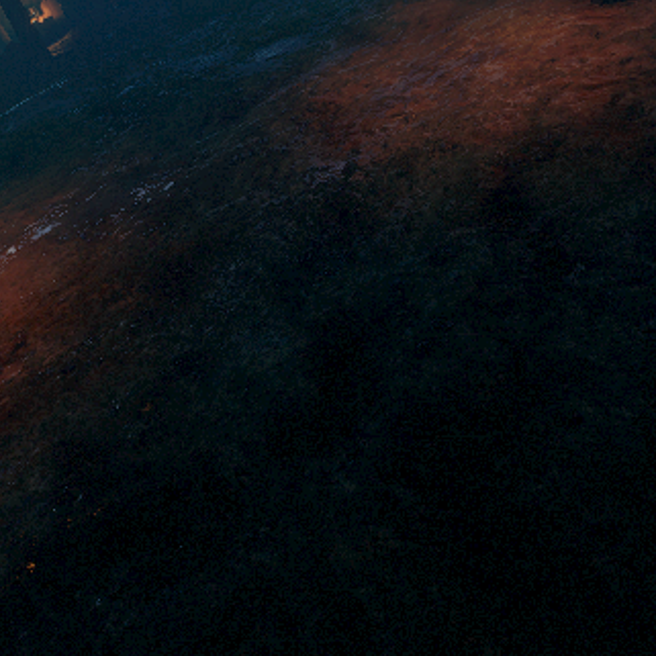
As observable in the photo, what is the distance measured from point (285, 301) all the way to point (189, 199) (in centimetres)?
235

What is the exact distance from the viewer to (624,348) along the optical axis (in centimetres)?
361

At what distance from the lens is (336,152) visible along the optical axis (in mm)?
6481

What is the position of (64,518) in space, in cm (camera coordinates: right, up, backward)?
(-159, -110, -411)

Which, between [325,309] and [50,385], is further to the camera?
[50,385]

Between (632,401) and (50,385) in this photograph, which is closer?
(632,401)

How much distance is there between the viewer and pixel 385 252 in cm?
505

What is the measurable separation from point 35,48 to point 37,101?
6.02 metres

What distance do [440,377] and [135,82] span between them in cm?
997

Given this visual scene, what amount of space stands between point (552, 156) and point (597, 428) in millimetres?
2779

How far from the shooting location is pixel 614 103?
5553mm

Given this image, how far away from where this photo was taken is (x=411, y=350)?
4168mm

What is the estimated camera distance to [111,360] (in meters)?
5.18

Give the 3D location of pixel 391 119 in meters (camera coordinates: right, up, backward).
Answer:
(0.67, 2.22, -6.65)

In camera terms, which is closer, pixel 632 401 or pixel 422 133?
pixel 632 401

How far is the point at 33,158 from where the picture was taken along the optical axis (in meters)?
9.93

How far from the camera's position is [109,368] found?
5.11 metres

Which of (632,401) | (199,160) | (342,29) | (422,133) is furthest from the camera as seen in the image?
(342,29)

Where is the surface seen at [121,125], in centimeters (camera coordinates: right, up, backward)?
(-315, 310, -943)

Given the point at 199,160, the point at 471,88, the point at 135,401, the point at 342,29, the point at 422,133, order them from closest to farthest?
the point at 135,401
the point at 422,133
the point at 471,88
the point at 199,160
the point at 342,29

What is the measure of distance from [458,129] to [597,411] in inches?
136

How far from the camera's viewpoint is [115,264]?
6.23 m

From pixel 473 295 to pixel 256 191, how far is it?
294 centimetres
